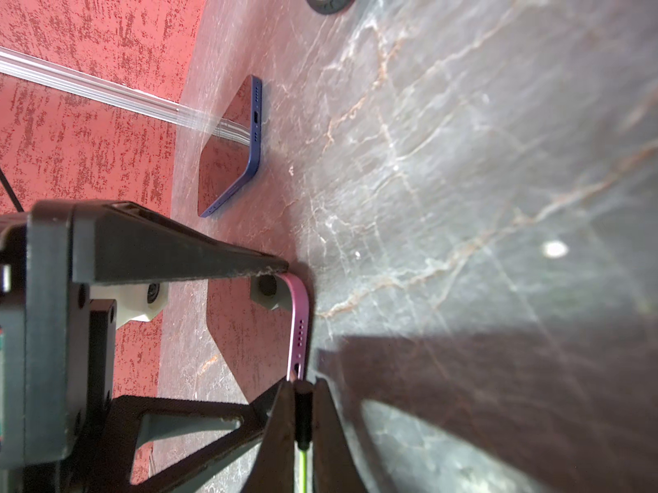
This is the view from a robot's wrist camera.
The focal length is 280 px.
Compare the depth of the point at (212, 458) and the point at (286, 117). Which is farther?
The point at (286, 117)
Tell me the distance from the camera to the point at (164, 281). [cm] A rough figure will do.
Around 9 cm
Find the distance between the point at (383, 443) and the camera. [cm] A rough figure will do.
Around 9 cm
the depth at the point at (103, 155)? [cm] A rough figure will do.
Around 57 cm
